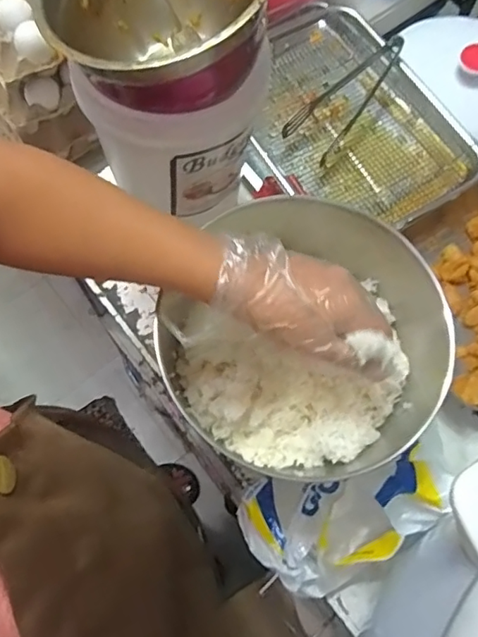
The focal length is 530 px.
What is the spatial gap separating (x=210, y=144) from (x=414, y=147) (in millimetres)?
342

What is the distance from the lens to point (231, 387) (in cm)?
45.7

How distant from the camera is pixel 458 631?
0.882 ft

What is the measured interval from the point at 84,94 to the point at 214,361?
0.794 ft

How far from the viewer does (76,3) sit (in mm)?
400

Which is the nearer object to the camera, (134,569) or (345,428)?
(134,569)

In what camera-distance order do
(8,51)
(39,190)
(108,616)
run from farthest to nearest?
1. (8,51)
2. (39,190)
3. (108,616)

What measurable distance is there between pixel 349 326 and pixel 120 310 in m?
0.294

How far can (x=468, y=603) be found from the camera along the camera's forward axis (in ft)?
0.899

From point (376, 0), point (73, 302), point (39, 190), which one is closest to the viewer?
point (39, 190)

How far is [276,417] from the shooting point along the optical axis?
46.3cm

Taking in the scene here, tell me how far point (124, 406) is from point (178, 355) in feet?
2.911

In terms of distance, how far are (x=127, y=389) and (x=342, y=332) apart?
3.379 feet

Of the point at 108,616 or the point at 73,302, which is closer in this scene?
the point at 108,616

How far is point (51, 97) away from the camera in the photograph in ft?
1.942

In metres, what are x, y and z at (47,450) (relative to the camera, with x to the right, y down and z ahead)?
(-0.094, 0.064, 0.261)

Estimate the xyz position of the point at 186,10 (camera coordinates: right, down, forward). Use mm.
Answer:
(-46, -266, 446)

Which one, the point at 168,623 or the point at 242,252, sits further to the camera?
the point at 242,252

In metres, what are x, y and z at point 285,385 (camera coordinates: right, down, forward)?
(0.038, 0.056, 0.455)

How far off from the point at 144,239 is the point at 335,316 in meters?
0.140

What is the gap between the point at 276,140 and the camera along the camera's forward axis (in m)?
0.666

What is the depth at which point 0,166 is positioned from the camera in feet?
1.031

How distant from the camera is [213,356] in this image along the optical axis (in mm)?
471
